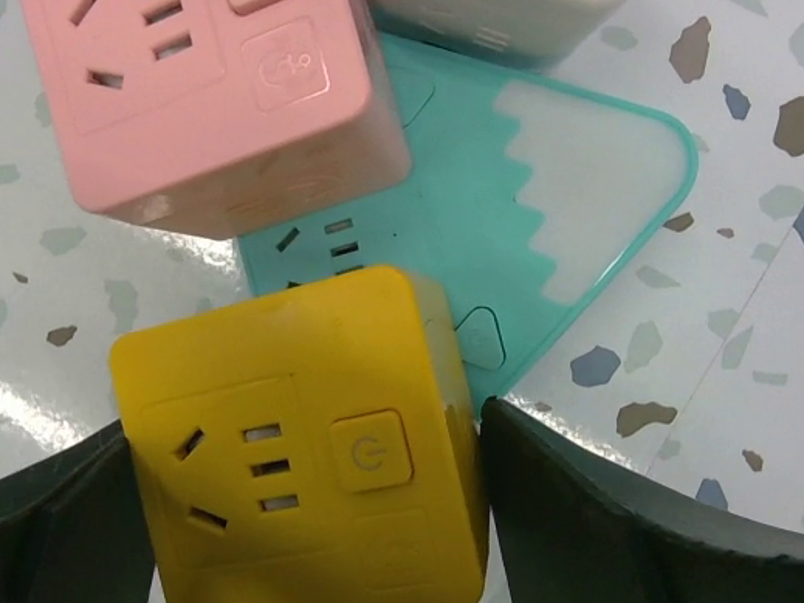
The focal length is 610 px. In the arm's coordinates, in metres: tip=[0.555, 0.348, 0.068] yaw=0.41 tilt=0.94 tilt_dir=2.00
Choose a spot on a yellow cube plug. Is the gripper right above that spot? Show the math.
Yellow cube plug: at (309, 473)
Where the gripper would land: (328, 414)
Error right in the image: about -0.002 m
Error up in the image: about -0.007 m
Image right, in the arm's axes = (cos(yaw), sin(yaw)) = (cos(0.41), sin(0.41)) = (0.917, 0.399)
Image up, in the arm's axes = (-sin(yaw), cos(yaw)) = (-0.399, 0.917)
Move = error right * image right + error up * image up = -0.002 * (0.917, 0.399) + (-0.007) * (-0.399, 0.917) = (0.001, -0.007) m
Goal = tip + move = (0.555, 0.348) + (0.001, -0.007) = (0.556, 0.341) m
Distance to move = sqrt(0.001^2 + (-0.007)^2) = 0.007 m
Lined up (within 0.02 m)? 0.007 < 0.02, so yes
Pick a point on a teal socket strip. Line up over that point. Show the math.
Teal socket strip: at (555, 223)
Where the gripper would land: (328, 414)
Error right in the image: about 0.055 m
Error up in the image: about 0.046 m
Image right, in the arm's axes = (cos(yaw), sin(yaw)) = (cos(0.41), sin(0.41)) = (0.917, 0.399)
Image up, in the arm's axes = (-sin(yaw), cos(yaw)) = (-0.399, 0.917)
Move = error right * image right + error up * image up = 0.055 * (0.917, 0.399) + 0.046 * (-0.399, 0.917) = (0.032, 0.064) m
Goal = tip + move = (0.555, 0.348) + (0.032, 0.064) = (0.587, 0.412) m
Distance to move = sqrt(0.032^2 + 0.064^2) = 0.072 m
Lined up before moving (within 0.02 m)? 0.072 >= 0.02, so no
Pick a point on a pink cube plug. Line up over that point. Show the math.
Pink cube plug: at (200, 68)
Where the gripper would land: (328, 414)
Error right in the image: about -0.020 m
Error up in the image: about 0.062 m
Image right, in the arm's axes = (cos(yaw), sin(yaw)) = (cos(0.41), sin(0.41)) = (0.917, 0.399)
Image up, in the arm's axes = (-sin(yaw), cos(yaw)) = (-0.399, 0.917)
Move = error right * image right + error up * image up = -0.020 * (0.917, 0.399) + 0.062 * (-0.399, 0.917) = (-0.043, 0.049) m
Goal = tip + move = (0.555, 0.348) + (-0.043, 0.049) = (0.512, 0.397) m
Distance to move = sqrt((-0.043)^2 + 0.049^2) = 0.065 m
Lined up before moving (within 0.02 m)? 0.065 >= 0.02, so no
